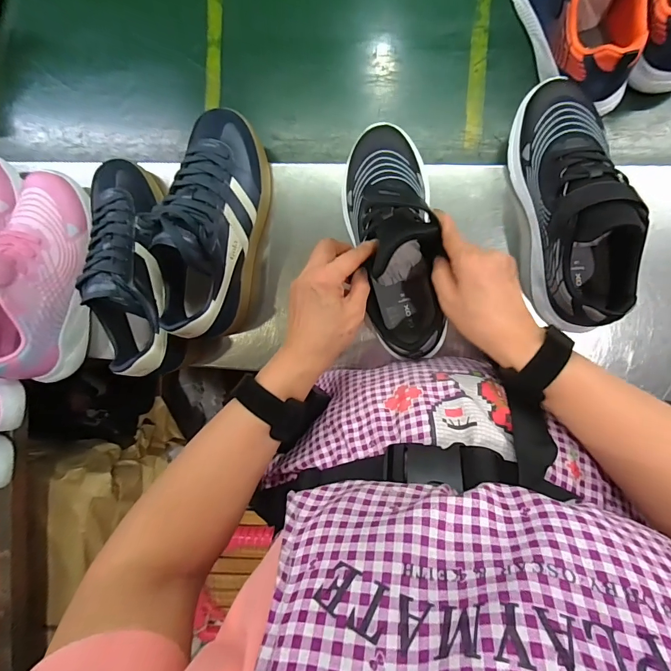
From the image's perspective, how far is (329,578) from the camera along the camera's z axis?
18.6cm

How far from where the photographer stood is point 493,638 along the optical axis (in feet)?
0.498

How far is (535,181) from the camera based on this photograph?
382mm

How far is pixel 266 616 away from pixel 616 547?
0.170 m

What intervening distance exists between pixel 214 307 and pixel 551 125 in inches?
15.82

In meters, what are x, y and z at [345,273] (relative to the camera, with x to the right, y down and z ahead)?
(0.010, -0.056, 0.337)

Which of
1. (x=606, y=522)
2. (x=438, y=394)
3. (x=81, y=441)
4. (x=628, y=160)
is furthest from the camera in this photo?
(x=81, y=441)

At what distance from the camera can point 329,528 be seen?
214 millimetres

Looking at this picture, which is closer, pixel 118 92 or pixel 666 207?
pixel 666 207

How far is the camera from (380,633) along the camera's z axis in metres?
0.167

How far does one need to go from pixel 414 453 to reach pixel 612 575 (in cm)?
12.7

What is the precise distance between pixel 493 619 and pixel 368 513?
0.078m

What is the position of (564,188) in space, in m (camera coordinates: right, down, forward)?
(0.216, -0.139, 0.340)

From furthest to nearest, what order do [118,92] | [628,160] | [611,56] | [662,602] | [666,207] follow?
[118,92]
[628,160]
[666,207]
[611,56]
[662,602]

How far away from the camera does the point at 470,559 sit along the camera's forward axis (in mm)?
189

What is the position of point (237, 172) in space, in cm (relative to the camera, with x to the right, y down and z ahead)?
(-11.1, -18.9, 44.2)

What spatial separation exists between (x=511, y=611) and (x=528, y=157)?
0.402m

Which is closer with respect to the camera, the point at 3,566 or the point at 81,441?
the point at 3,566

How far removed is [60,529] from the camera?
650mm

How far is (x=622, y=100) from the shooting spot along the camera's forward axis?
0.412 metres

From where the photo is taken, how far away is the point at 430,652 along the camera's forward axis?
6.28 inches

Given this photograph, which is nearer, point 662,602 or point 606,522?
point 662,602

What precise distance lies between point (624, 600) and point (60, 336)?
598 mm
